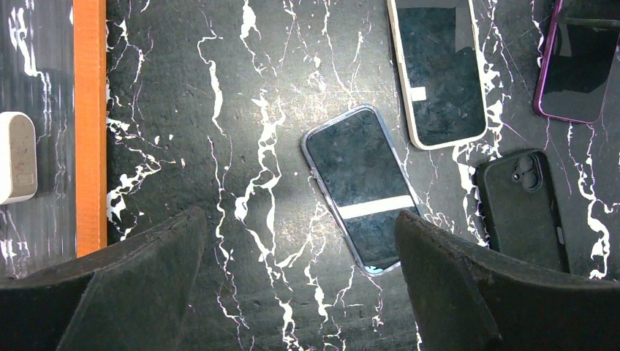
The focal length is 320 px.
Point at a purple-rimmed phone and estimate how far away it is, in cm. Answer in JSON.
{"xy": [580, 47], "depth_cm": 30.9}
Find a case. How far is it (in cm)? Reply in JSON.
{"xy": [513, 178], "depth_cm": 31.7}
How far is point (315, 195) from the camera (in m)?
0.291
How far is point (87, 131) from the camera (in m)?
0.240
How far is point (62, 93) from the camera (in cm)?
24.3
